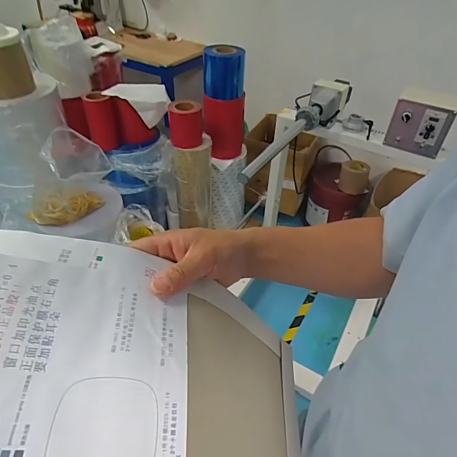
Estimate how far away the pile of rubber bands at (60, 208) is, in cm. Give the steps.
Opposite edges: (28, 212), (103, 204)
Physical span ≈ 24.4 cm
Span in the image = √((103 − 28)² + (212 − 204)²) = 75 px
Focal length ≈ 350 px
Distance = focal length × physical span ÷ span in the image = 350 × 24.4 ÷ 75 = 113.9 cm
